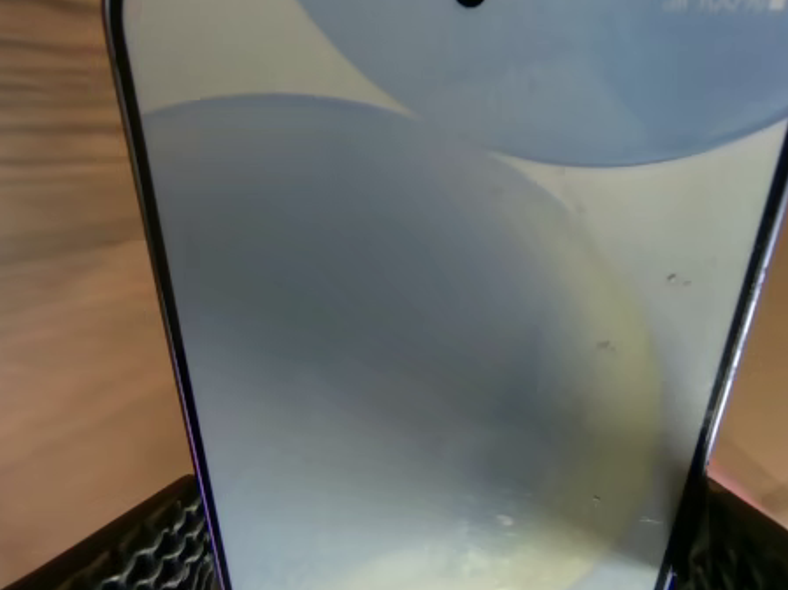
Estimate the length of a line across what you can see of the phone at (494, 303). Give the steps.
Physical size ≈ 7.4 cm
Opposite edges: (162, 303), (753, 303)
Size in the image = 753 - 162 = 591 px
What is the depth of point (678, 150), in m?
0.063
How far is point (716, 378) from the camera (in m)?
0.074
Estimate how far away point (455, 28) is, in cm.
5.8
